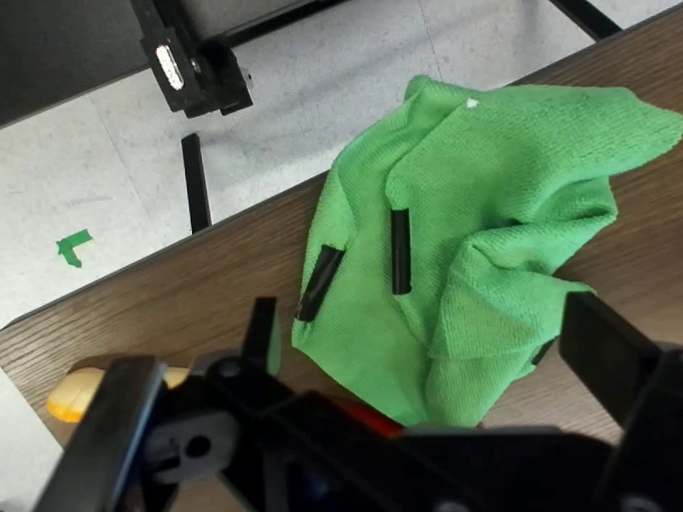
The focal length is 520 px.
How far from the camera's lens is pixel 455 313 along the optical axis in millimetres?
282

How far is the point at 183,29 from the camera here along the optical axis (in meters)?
0.240

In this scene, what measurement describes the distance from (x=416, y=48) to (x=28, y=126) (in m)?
0.729

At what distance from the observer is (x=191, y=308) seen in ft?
1.053

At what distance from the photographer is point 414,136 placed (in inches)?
10.74

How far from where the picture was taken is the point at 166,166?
99.8cm

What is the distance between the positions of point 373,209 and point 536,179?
0.284 ft

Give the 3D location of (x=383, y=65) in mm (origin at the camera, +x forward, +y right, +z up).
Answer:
(942, 76, 343)

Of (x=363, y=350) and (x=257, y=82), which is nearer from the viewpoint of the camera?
(x=363, y=350)

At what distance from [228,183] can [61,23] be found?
752 millimetres

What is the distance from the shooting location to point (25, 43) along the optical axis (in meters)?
0.270

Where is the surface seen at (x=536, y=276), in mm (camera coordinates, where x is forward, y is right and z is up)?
(272, 101, -11)

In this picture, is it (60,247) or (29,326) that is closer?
(29,326)

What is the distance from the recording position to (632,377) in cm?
12.0

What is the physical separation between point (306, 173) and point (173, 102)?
777 millimetres

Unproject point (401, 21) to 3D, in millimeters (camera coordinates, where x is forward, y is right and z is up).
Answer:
(917, 105, 411)

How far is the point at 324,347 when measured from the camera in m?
0.323

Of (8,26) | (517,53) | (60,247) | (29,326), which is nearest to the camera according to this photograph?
(8,26)

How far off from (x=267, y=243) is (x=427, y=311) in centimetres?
10.2

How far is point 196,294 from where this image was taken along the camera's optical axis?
0.318m

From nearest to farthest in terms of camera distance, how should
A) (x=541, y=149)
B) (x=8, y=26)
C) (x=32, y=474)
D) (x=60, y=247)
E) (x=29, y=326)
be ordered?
(x=541, y=149), (x=8, y=26), (x=29, y=326), (x=60, y=247), (x=32, y=474)

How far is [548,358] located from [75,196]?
96.0 cm

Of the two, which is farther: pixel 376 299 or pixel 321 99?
pixel 321 99
